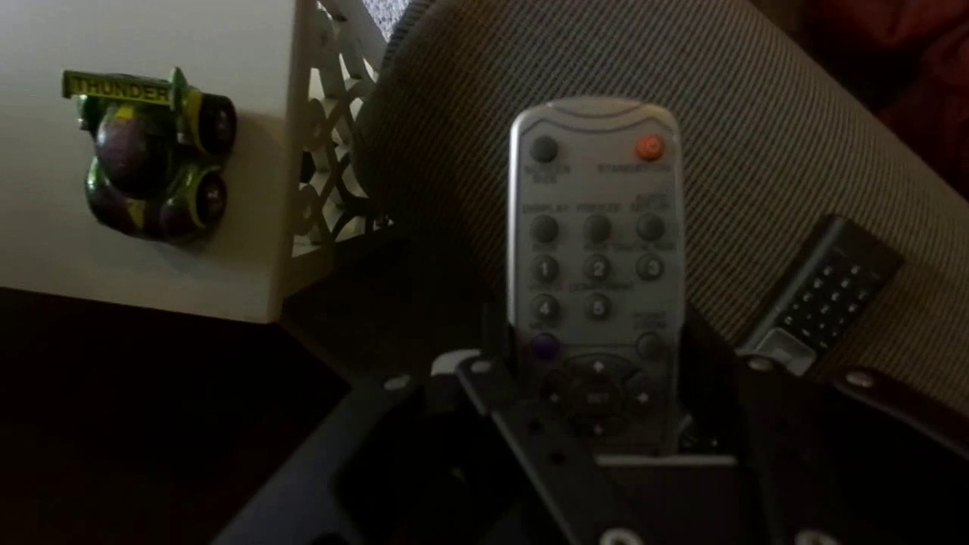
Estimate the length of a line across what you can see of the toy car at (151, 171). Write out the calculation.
Real span ≈ 7.6 cm
Edges: (148, 78), (154, 238)
Span in the image = sqrt((154 - 148)^2 + (238 - 78)^2) = 160 px
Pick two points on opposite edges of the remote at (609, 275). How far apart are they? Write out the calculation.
Real span ≈ 4.7 cm
Edges: (508, 275), (683, 275)
Span in the image = 683 - 508 = 175 px
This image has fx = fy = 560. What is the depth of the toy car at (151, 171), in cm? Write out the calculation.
Distance = focal length * real span / span in the image = 560 * 7.6 / 160 = 26.6 cm
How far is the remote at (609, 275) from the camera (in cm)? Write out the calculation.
Distance = focal length * real span / span in the image = 560 * 4.7 / 175 = 15.0 cm
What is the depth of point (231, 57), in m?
0.29
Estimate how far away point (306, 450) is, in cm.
9.7
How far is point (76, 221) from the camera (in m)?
0.31
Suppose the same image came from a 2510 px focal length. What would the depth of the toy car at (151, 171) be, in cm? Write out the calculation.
Distance = focal length * real span / span in the image = 2510 * 7.6 / 160 = 119.2 cm
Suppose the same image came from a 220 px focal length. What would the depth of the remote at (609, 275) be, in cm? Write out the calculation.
Distance = focal length * real span / span in the image = 220 * 4.7 / 175 = 5.9 cm
